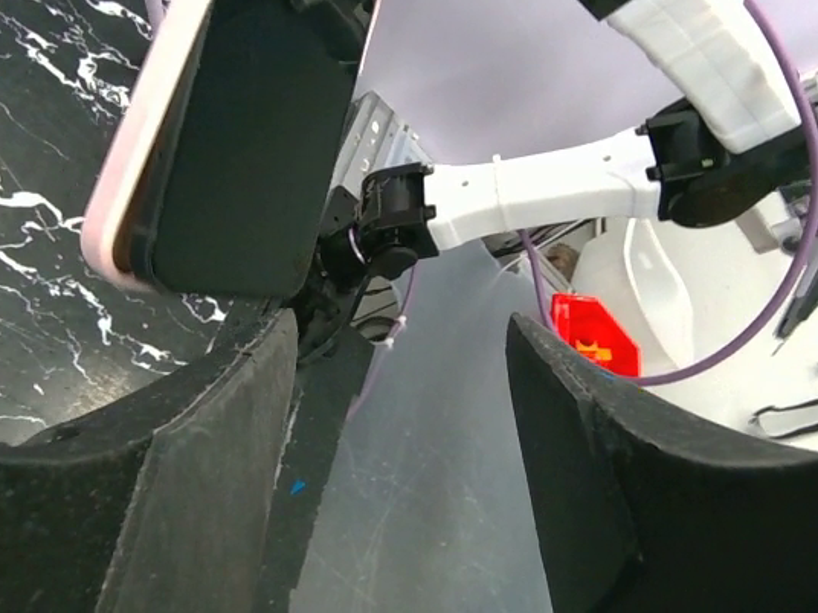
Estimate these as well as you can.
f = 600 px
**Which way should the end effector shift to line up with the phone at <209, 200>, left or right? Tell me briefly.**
left

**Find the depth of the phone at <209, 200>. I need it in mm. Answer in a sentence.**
The phone at <209, 200> sits about 158 mm away.

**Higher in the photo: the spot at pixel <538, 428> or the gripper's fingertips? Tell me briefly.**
The gripper's fingertips are higher in the photo.

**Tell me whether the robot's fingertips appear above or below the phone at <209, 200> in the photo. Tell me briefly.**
In the photo, the robot's fingertips are below the phone at <209, 200>.

